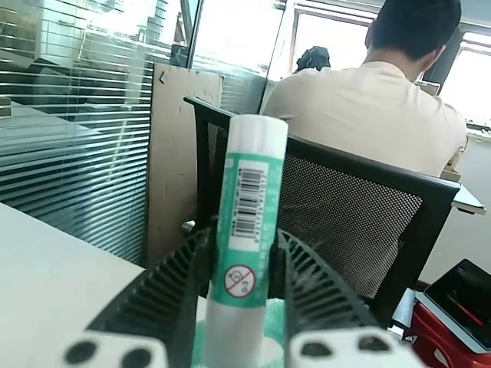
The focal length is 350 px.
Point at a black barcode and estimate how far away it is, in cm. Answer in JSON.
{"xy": [251, 188], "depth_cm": 12.6}
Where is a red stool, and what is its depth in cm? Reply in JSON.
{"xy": [433, 336], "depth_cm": 101.6}
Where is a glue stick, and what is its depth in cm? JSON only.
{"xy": [238, 295], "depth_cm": 12.6}
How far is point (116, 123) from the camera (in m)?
0.89
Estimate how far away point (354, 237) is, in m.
0.54
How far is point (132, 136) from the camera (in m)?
0.94
